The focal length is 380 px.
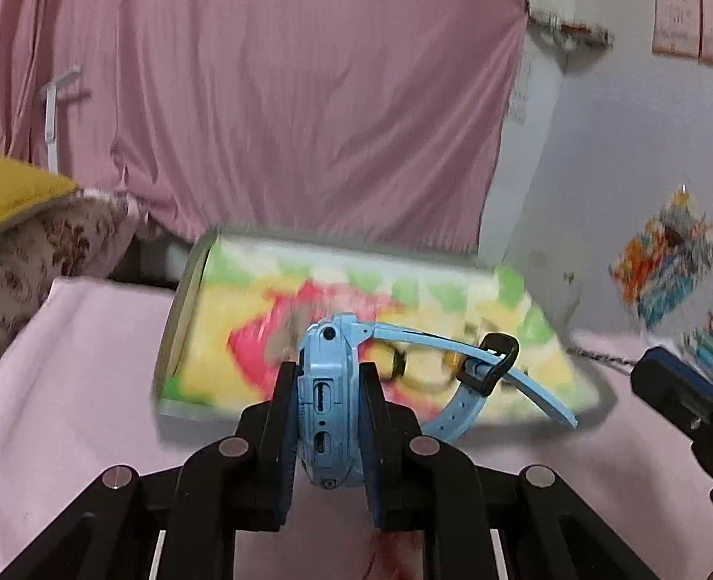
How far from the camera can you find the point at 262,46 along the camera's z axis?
953 mm

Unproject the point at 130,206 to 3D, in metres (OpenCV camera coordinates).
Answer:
(-0.640, -0.235, 0.928)

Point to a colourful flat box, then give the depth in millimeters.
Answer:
[394,303], 379 millimeters

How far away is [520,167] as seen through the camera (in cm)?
131.4

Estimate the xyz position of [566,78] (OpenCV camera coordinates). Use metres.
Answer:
(0.819, -0.785, 1.127)

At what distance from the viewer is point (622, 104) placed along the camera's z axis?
894 millimetres

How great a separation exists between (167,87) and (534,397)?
1.24 m

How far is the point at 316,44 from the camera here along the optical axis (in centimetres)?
97.6

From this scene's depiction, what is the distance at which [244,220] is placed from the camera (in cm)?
122.7

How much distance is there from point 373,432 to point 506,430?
6.95 inches

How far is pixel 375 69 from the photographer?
3.408ft

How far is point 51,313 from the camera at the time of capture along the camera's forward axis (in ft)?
0.74

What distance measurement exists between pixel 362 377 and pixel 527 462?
0.675 feet

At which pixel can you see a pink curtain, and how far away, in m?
[221,30], 0.901 m

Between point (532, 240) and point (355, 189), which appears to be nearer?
point (355, 189)

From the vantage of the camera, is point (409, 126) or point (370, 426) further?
point (409, 126)

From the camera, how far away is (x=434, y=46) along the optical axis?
3.326 ft

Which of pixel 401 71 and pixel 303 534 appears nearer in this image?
pixel 303 534

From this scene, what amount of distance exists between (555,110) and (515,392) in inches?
53.37

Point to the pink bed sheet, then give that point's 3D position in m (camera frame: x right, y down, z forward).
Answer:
(83, 390), at (-0.170, 0.066, 0.190)

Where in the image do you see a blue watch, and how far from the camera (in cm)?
(324, 398), 10.2 cm
